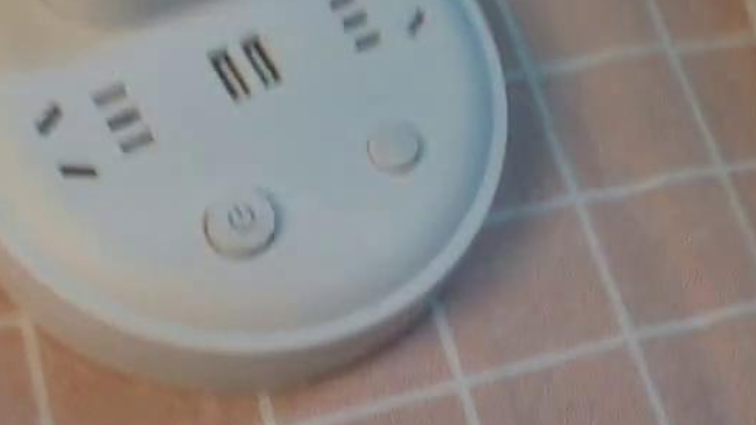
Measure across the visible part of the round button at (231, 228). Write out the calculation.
True span ≈ 1.6 cm
Edges: (206, 237), (275, 214)
Span in the image = √((275 − 206)² + (237 − 214)²) = 73 px
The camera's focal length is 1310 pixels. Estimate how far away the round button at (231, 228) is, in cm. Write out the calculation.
Distance from the camera = focal length × true span ÷ span in the image = 1310 × 1.6 ÷ 73 = 28.7 cm
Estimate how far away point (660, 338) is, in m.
0.346
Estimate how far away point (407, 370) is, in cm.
32.4
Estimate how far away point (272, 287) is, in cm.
29.2
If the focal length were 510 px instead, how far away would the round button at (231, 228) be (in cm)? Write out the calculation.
Distance from the camera = focal length × true span ÷ span in the image = 510 × 1.6 ÷ 73 = 11.2 cm
